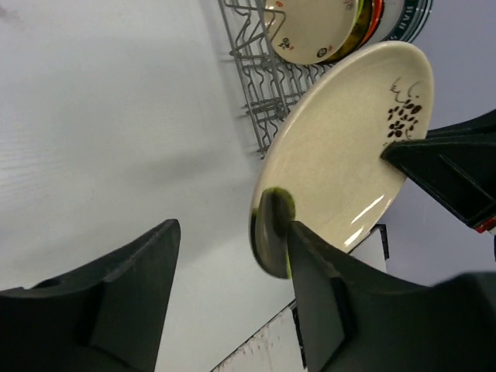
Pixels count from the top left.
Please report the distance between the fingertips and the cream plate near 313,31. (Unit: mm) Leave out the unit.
438
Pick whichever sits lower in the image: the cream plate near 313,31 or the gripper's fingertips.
the gripper's fingertips
